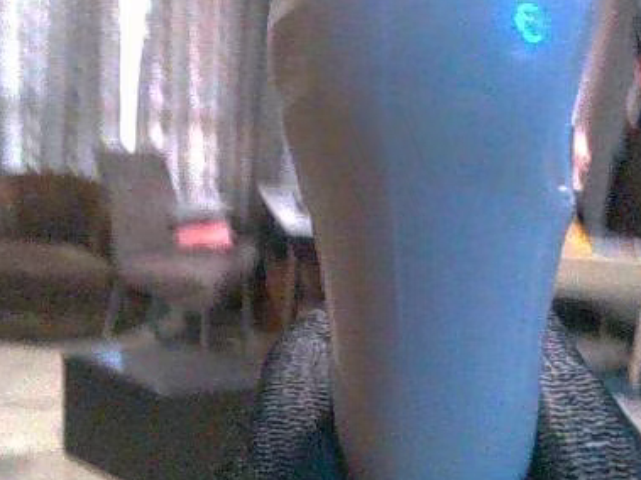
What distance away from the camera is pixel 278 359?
0.251ft

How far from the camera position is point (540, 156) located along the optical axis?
0.187 feet

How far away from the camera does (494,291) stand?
5.6 centimetres

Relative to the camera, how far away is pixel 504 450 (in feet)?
0.195

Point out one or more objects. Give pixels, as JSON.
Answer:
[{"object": "broom handle", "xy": [433, 229]}]

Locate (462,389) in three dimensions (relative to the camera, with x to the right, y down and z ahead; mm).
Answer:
(12, 13, 57)

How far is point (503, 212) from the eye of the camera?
0.056 meters

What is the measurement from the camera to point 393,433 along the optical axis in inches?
2.34

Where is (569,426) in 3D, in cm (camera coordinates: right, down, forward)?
(2.4, 1.8, 6.6)

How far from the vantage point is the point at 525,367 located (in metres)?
0.058

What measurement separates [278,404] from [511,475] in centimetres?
2.4

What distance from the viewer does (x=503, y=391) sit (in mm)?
58

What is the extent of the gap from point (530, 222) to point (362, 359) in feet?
0.060
